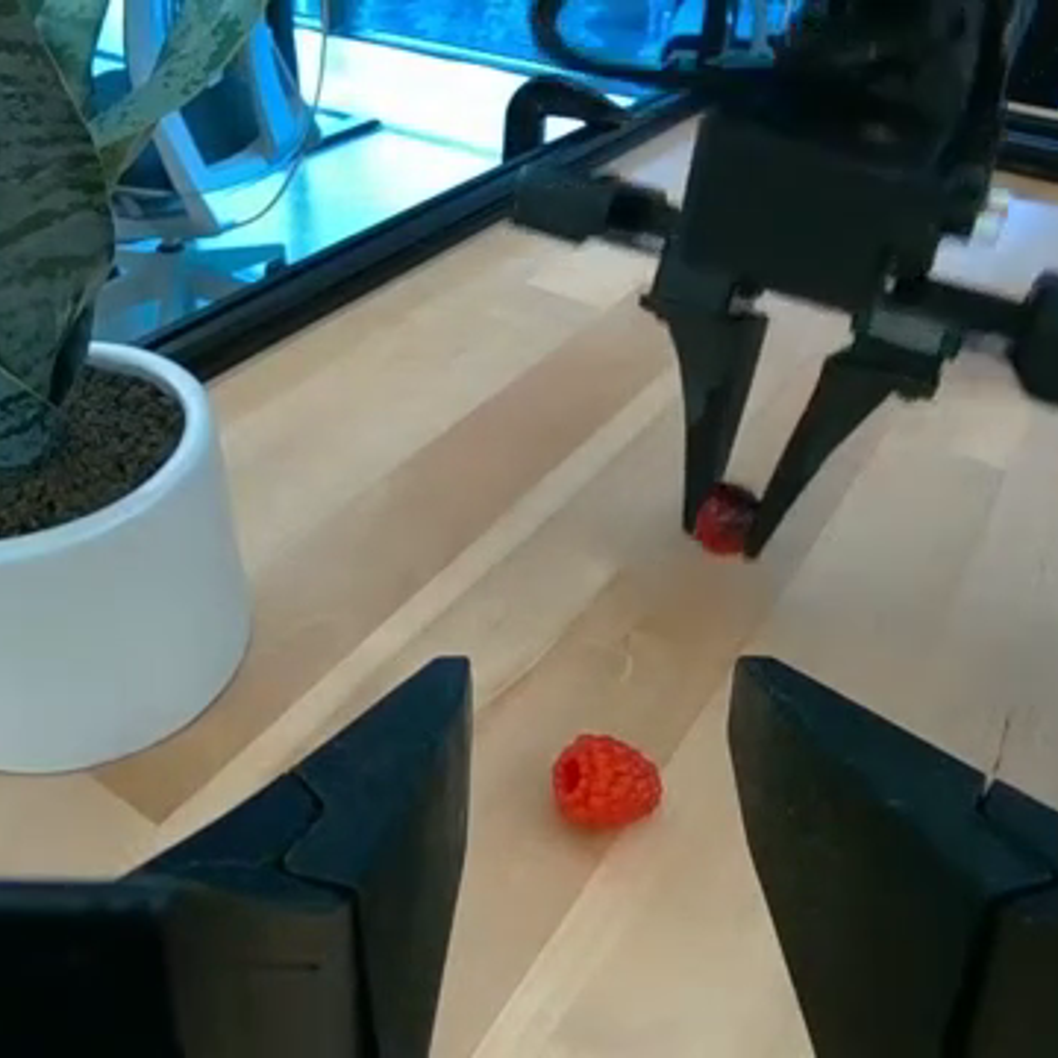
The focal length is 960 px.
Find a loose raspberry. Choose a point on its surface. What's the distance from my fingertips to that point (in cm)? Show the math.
Where the fingertips would meet: pixel (588, 705), depth ≈ 11.0 cm
Loose raspberry: pixel (609, 780), depth ≈ 23.0 cm
Forward = object depth - fingertip depth = 23.0 - 11.0 = 12.0 cm
Right of the fingertips ≈ 1.6 cm
Down from the fingertips ≈ 3.9 cm
Total distance = √(forward² + right² + down²) = √(12.0² + 1.6² + 3.9²) = 12.7 cm
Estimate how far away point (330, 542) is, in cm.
31.2
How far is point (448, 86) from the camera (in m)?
3.24
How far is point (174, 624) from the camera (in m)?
0.23
